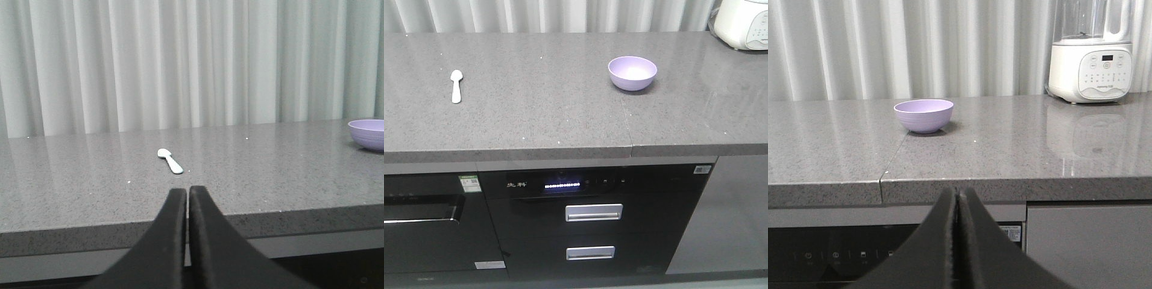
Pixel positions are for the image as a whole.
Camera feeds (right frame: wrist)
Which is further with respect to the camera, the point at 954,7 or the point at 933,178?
the point at 954,7

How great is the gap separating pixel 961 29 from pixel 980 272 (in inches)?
40.46

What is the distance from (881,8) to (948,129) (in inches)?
22.38

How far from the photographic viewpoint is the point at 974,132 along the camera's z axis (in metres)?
0.665

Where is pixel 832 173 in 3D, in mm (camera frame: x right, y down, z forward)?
(-205, 46, 493)

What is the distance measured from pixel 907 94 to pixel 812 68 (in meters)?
0.348

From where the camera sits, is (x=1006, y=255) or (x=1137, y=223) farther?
(x=1137, y=223)

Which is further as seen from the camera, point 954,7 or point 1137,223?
point 954,7

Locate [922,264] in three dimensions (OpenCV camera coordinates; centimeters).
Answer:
(-0.8, 2.6, 6.9)

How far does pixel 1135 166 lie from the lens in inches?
18.88

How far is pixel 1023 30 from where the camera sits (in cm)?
101.1

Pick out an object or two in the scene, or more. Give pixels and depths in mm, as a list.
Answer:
- white kitchen appliance (1091, 57): 799 mm
- bowl (923, 115): 617 mm

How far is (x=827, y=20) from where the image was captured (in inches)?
39.16

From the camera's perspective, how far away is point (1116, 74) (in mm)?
813

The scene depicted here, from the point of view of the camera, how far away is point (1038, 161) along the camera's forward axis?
0.506 metres

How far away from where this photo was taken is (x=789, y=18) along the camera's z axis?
0.992m

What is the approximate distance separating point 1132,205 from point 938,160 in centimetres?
31.3

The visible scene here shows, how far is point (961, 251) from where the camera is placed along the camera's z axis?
10.1 cm
